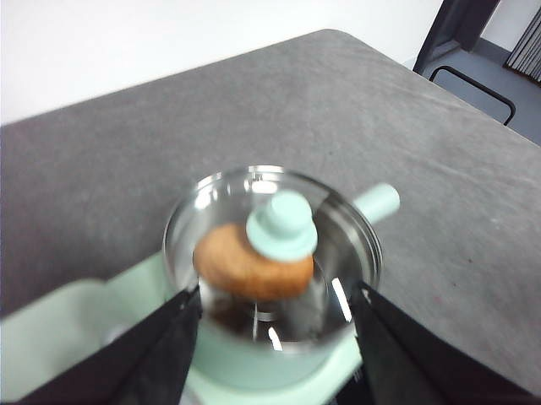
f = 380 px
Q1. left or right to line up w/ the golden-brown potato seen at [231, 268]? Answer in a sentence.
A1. Aligning the TCP with the golden-brown potato seen at [231, 268] requires a shift to the left.

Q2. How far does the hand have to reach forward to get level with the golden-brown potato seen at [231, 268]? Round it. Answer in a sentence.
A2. The approach depth from the fingertips to the golden-brown potato seen at [231, 268] is about 13 cm.

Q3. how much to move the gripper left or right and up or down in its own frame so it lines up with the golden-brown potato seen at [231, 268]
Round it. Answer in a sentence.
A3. The sideways and vertical offset from the gripper's axis to the golden-brown potato seen at [231, 268] is 3 cm left and 7 cm down.

